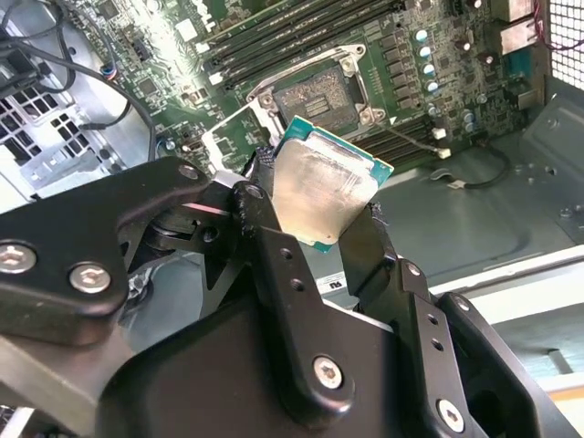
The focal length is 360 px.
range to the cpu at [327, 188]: 0.144 m
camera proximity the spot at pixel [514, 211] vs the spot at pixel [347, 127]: the spot at pixel [514, 211]
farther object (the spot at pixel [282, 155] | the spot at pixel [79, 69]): the spot at pixel [79, 69]
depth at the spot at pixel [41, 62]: 0.304 m
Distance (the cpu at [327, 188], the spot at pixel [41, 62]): 0.302 m
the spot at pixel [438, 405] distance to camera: 0.067 m
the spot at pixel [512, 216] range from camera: 0.250 m
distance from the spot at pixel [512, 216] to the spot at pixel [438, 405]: 0.225 m
